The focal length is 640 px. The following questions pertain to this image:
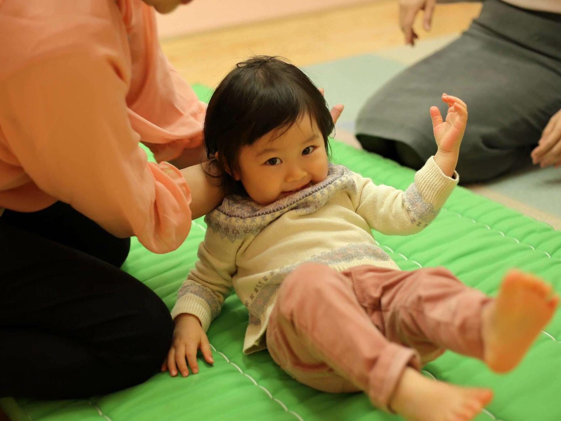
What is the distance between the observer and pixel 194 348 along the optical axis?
1087 millimetres

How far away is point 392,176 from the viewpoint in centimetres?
167

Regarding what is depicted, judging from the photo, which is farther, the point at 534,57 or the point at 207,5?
the point at 207,5

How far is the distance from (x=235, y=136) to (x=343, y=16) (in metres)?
2.69

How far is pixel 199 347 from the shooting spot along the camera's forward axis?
3.66ft

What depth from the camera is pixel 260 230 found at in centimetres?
109

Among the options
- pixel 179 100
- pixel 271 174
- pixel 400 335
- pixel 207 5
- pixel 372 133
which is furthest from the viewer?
pixel 207 5

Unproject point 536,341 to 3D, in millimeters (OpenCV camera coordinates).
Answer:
(426, 219, 1059)

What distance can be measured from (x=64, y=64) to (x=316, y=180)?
48cm

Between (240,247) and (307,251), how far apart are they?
129 millimetres

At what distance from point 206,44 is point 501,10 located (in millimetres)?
1606

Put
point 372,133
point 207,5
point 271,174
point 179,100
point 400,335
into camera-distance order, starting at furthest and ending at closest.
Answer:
point 207,5
point 372,133
point 179,100
point 271,174
point 400,335

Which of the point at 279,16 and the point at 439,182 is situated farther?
the point at 279,16

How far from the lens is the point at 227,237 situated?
1105 mm

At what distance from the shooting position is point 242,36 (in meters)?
3.24

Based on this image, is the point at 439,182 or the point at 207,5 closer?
the point at 439,182

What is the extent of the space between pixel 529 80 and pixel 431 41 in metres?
1.29

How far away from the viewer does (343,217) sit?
1109 mm

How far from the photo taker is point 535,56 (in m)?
1.88

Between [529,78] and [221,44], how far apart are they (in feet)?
5.56

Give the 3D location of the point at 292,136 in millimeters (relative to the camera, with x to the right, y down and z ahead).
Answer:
(19, -120, 1037)

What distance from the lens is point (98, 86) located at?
79 cm

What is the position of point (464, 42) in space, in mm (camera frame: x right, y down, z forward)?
(588, -538, 2028)
